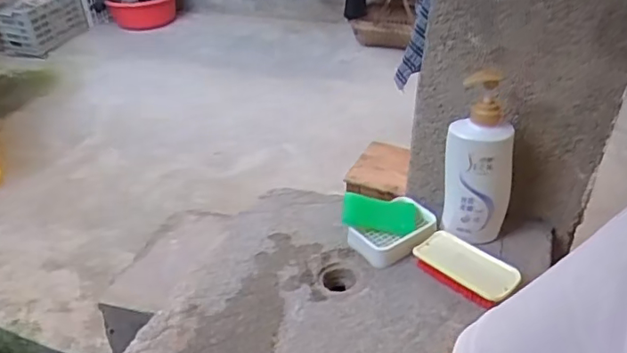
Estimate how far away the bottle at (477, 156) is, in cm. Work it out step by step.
Opposite edges: (484, 68), (473, 243)
True size across the line of sight ~ 24.0 cm
Size in pixels = sqrt((484 - 473)**2 + (243 - 68)**2) = 175 px
Focal length ~ 560 px
Depth = focal length * true size / size in pixels = 560 * 24.0 / 175 = 76.8 cm
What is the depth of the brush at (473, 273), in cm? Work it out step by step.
Opposite edges: (417, 245), (510, 294)
True size across the line of sight ~ 14.1 cm
Size in pixels = sqrt((510 - 417)**2 + (294 - 245)**2) = 105 px
Depth = focal length * true size / size in pixels = 560 * 14.1 / 105 = 75.2 cm
